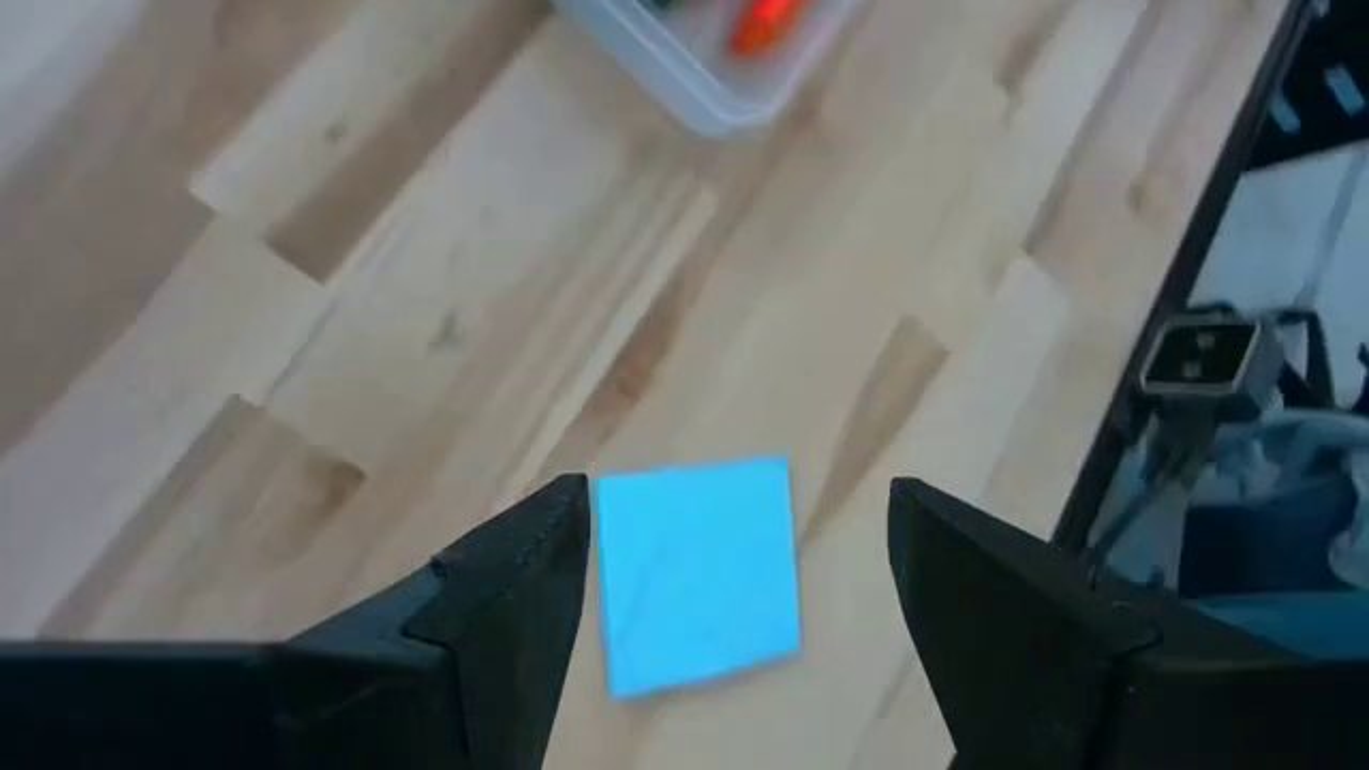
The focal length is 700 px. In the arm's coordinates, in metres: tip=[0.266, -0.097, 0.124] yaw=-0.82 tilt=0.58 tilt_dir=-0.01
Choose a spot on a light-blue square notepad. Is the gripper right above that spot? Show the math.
Light-blue square notepad: at (696, 522)
Where the gripper would land: (553, 469)
Error right in the picture ≈ 0.052 m
Error up in the picture ≈ -0.021 m
Picture right, in the arm's axes = (cos(yaw), sin(yaw)) = (cos(-0.82), sin(-0.82)) = (0.682, -0.731)
Picture up, in the arm's axes = (-sin(yaw), cos(yaw)) = (0.731, 0.682)
Move = error right × picture right + error up × picture up = 0.052 × (0.682, -0.731) + (-0.021) × (0.731, 0.682) = (0.020, -0.052) m
Goal = tip + move = (0.266, -0.097) + (0.020, -0.052) = (0.286, -0.149) m
Length of the move = √(0.020² + (-0.052)²) = 0.056 m
Lined up (within 0.02 m)? 0.056 ≥ 0.02, so no
